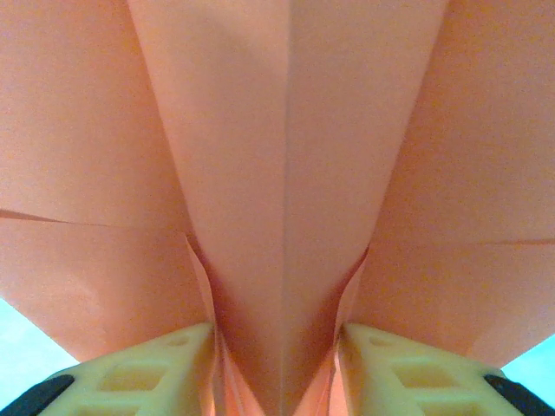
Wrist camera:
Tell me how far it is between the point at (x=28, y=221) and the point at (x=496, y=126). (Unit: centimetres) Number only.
10.2

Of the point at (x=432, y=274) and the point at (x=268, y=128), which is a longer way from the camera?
point at (x=432, y=274)

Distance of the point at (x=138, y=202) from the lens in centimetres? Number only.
7.5

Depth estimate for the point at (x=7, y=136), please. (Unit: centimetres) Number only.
6.5

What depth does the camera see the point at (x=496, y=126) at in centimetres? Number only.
7.1

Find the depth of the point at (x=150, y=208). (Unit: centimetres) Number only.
7.6

